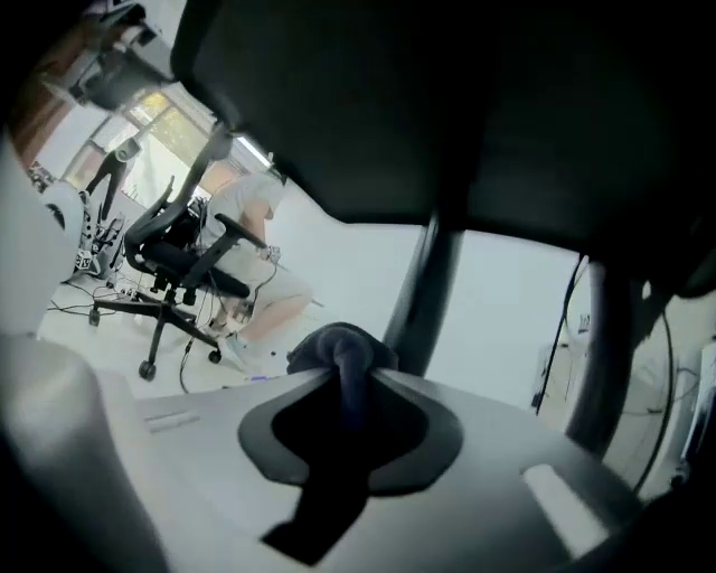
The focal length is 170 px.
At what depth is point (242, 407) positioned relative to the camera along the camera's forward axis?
0.156 ft

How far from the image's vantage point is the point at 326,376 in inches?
3.42

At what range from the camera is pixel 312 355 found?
0.361 feet

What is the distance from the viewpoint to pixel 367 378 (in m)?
0.094

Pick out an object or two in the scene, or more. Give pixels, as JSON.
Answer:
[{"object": "stand leg", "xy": [421, 297]}, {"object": "dark blue cloth", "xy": [335, 347]}]

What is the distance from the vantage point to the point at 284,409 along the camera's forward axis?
0.053 metres

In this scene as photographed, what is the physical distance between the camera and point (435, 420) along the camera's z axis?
0.047 m

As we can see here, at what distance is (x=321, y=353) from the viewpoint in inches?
4.17

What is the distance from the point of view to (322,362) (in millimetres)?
107
